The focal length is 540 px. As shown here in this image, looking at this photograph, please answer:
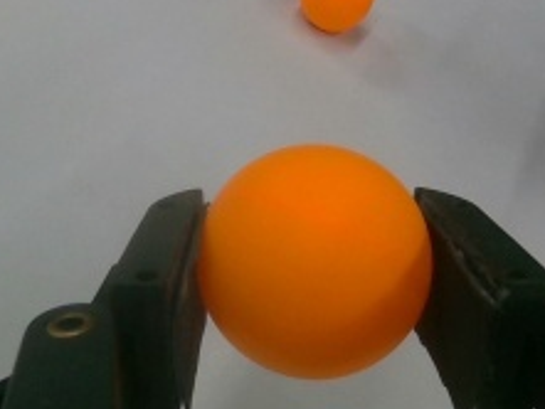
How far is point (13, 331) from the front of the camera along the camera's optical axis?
0.550 feet

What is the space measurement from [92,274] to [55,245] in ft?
0.057

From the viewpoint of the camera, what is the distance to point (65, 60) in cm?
23.5

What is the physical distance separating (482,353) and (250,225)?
1.32 inches

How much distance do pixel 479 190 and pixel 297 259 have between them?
0.702 ft

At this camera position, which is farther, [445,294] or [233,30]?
[233,30]

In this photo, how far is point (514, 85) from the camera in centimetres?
32.0

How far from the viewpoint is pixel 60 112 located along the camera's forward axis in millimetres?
219

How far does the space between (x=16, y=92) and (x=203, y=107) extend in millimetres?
79

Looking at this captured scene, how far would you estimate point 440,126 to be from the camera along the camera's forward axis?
281 millimetres

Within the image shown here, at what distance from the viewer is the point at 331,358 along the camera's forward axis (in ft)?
0.244

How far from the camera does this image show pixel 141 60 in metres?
0.247

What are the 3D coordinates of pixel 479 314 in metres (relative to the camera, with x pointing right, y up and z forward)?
(0.025, -0.013, 0.066)

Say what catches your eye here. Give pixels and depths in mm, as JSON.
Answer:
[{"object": "held ball", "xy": [314, 262], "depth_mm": 72}]

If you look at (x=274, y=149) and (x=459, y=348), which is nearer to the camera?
(x=459, y=348)

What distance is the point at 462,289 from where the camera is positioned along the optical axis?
71mm

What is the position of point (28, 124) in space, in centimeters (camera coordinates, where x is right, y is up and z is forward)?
(-9.8, 3.2, 21.1)

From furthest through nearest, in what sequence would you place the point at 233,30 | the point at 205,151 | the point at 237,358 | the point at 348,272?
the point at 233,30 → the point at 205,151 → the point at 237,358 → the point at 348,272
